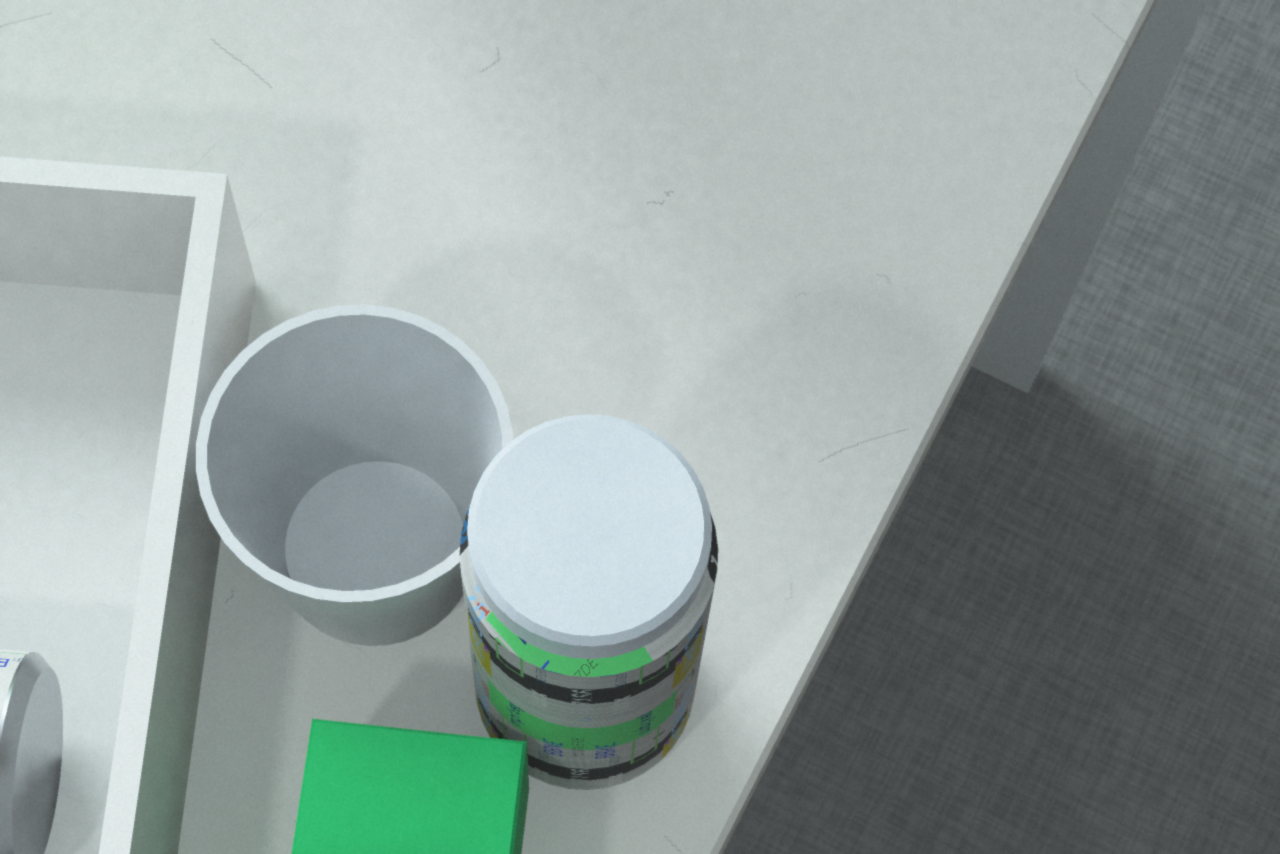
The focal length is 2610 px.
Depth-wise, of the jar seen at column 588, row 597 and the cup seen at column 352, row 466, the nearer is the jar.
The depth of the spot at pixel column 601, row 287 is 81.3 centimeters.
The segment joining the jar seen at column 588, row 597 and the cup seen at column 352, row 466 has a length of 18.1 centimeters.
